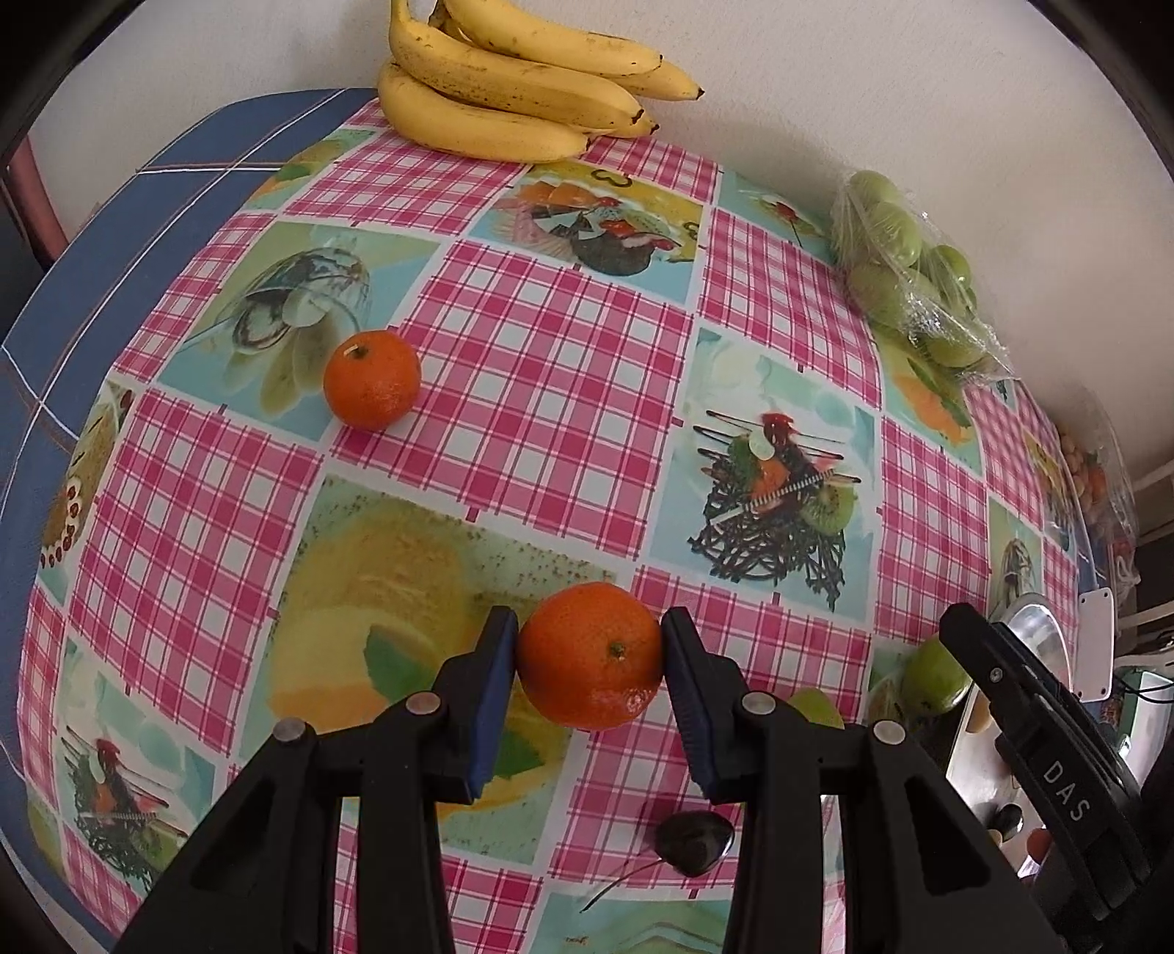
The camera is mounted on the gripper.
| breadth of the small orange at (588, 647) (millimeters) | 36 |
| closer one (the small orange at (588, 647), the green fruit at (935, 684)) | small orange |
